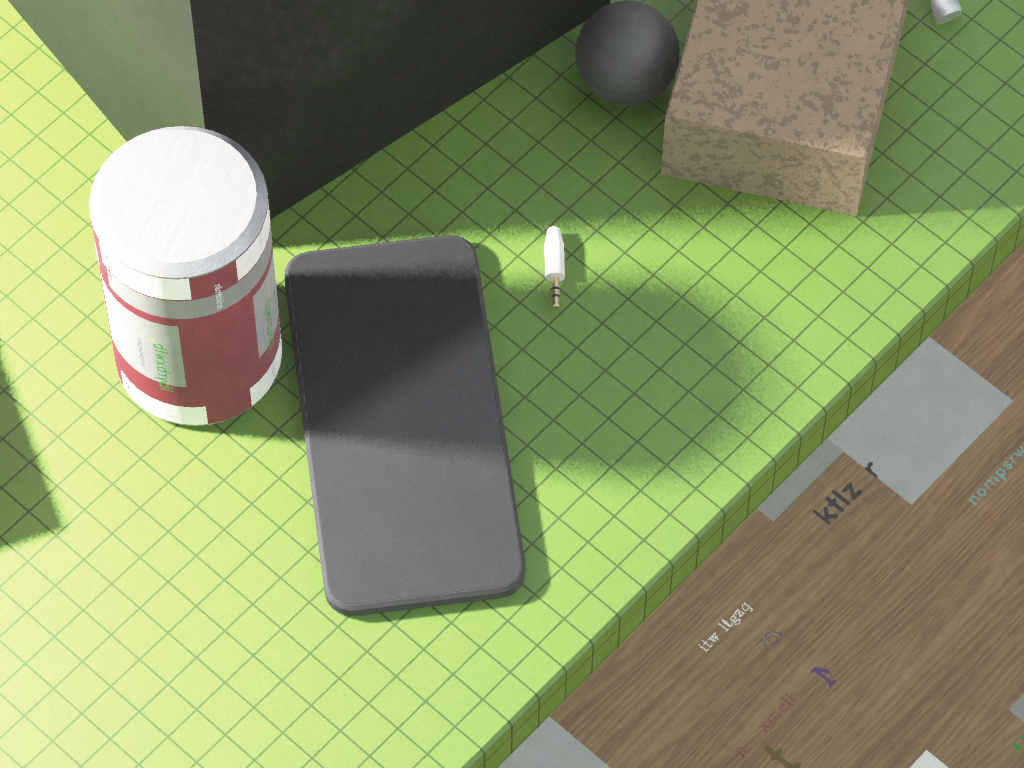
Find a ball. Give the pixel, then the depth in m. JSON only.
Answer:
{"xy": [627, 53], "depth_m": 1.543}

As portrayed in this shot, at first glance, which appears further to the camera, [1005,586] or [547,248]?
[1005,586]

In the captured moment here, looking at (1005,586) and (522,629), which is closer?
(522,629)

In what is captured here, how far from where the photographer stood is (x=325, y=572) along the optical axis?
4.803 feet

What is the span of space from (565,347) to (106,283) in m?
0.195

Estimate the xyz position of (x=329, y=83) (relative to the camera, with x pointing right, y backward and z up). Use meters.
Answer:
(-0.072, -1.498, 0.118)

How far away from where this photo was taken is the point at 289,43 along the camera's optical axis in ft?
4.775

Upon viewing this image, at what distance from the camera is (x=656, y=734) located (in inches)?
87.08

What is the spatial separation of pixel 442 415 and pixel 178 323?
12.4cm

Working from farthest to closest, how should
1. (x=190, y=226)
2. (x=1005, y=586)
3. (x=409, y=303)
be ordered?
(x=1005, y=586) → (x=409, y=303) → (x=190, y=226)

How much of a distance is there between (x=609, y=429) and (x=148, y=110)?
0.728 ft

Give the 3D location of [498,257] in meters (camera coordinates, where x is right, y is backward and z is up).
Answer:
(-0.005, -1.542, 0.051)

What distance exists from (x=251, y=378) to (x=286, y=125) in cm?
10.2

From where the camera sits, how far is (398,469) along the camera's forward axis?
1485 mm

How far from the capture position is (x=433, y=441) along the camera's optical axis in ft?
4.893

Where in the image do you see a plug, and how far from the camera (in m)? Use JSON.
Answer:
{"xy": [554, 263], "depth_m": 1.531}

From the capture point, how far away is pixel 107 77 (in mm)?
1537

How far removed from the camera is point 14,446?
1498 millimetres

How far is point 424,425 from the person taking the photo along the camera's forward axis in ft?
4.904
